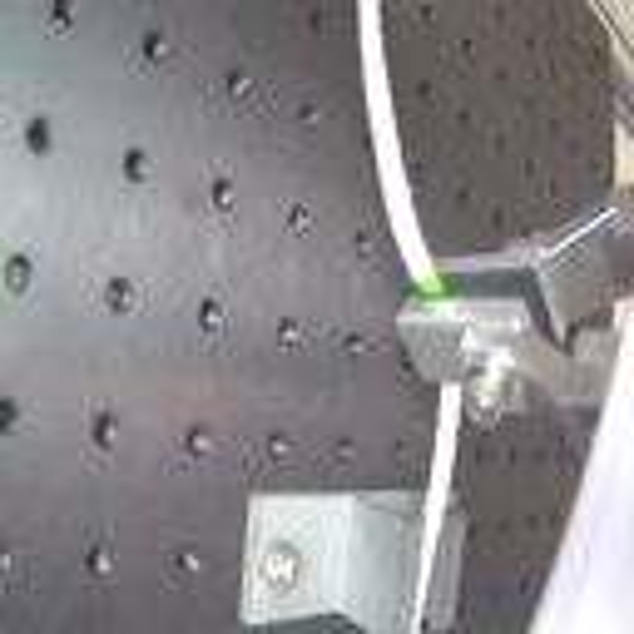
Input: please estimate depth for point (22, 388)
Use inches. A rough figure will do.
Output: 4
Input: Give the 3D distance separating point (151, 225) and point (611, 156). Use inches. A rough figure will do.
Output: 12
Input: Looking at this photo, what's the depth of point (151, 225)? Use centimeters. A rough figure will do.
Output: 13
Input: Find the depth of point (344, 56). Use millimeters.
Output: 164
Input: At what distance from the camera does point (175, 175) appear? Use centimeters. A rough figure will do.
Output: 13
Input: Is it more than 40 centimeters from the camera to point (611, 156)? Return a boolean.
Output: False
